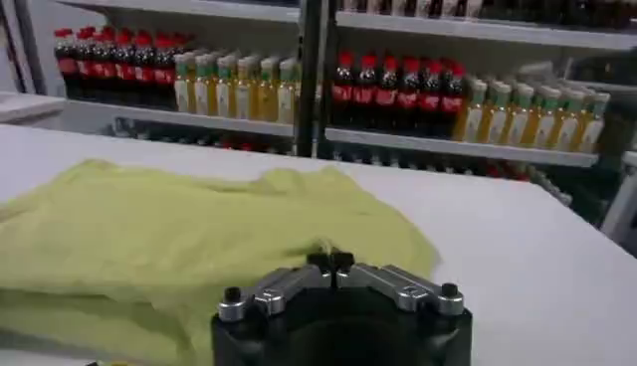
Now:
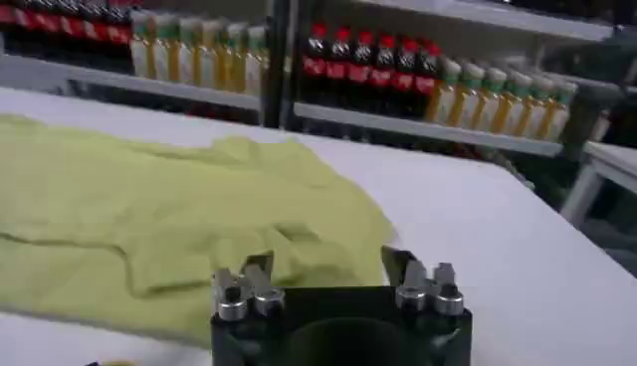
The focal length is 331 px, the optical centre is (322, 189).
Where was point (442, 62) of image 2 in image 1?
[467, 81]
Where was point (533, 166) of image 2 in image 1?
[569, 178]
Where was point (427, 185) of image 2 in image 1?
[462, 207]
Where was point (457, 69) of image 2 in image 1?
[483, 87]
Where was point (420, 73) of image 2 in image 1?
[446, 93]
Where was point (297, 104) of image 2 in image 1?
[327, 130]
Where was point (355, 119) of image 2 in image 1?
[384, 141]
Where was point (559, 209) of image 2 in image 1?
[601, 221]
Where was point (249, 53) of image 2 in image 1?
[281, 84]
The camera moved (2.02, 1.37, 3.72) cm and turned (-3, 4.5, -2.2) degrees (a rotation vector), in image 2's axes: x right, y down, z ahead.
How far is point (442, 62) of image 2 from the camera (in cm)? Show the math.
In image 1: (467, 81)
Lens distortion: small
With the camera's turn undone = (467, 81) rotated by (3, -4.5, 2.2) degrees = (444, 70)
Parallax in y = 70 − 62 = 8 px, too small to triangulate
Depth by eye ≈ 105.2 cm
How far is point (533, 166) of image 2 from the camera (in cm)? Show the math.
In image 1: (569, 178)
Lens distortion: small
With the camera's turn undone = (569, 178) rotated by (3, -4.5, 2.2) degrees = (532, 170)
Parallax in y = 170 − 166 = 4 px, too small to triangulate
Depth by eye ≈ 122.3 cm
